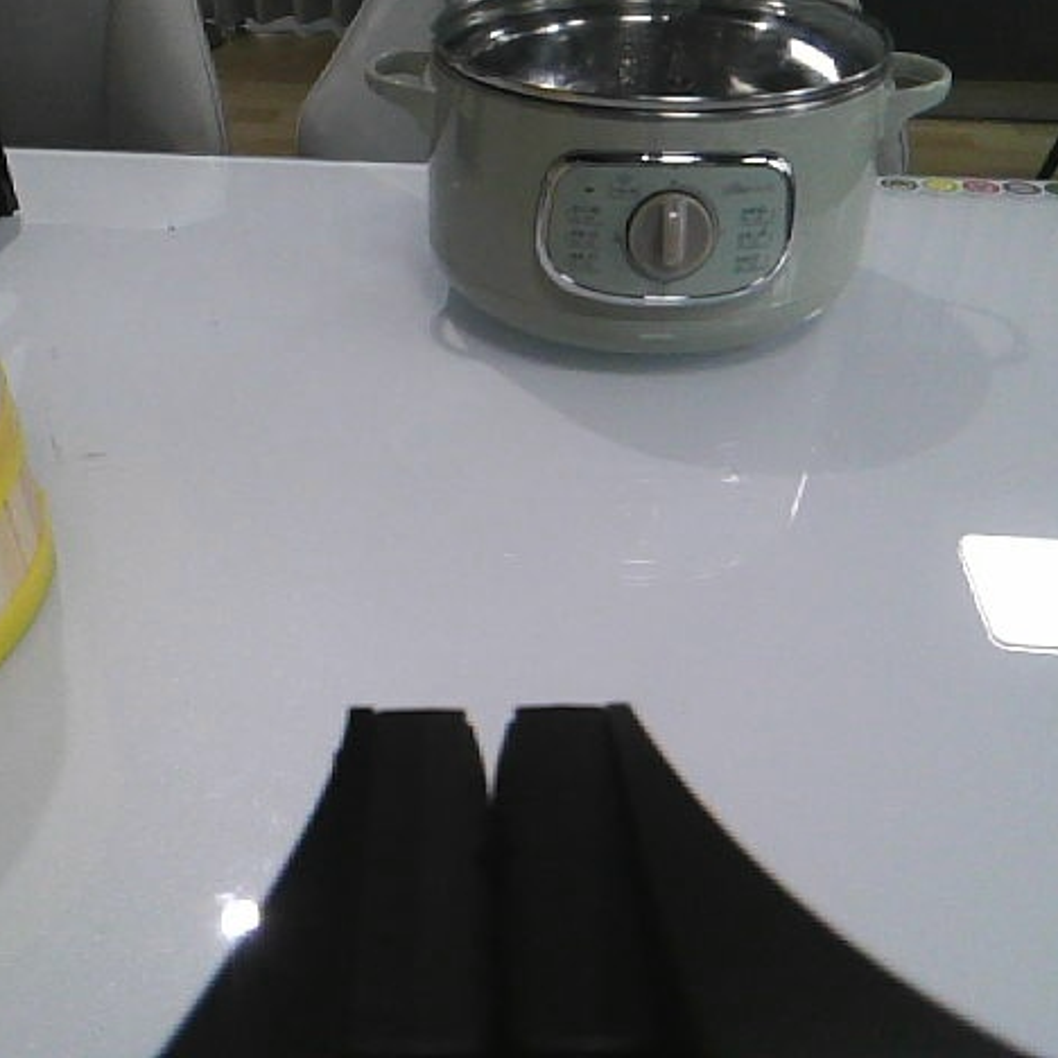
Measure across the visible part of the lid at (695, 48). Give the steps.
Physical size ≈ 22.8 cm
Endpoints: (437, 42), (886, 53)
Apparent size = √((886 − 437)² + (53 − 42)²) = 449 px
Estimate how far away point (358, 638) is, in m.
0.423
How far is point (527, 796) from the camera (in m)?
0.101
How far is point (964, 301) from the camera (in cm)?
65.1
